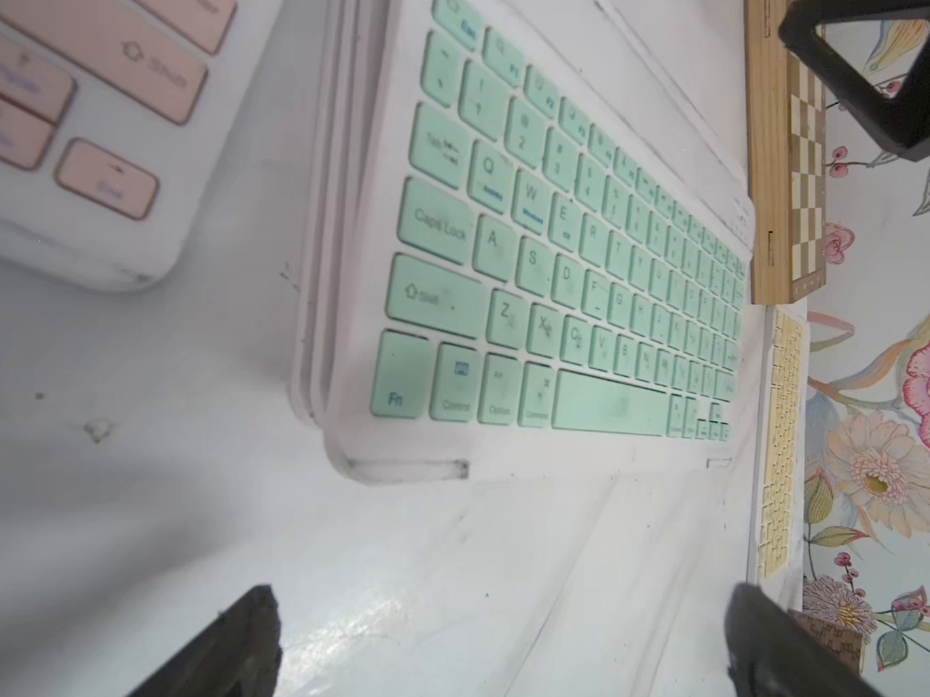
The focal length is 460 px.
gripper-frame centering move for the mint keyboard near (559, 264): 2 cm to the right / 5 cm up
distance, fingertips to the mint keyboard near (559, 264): 9 cm
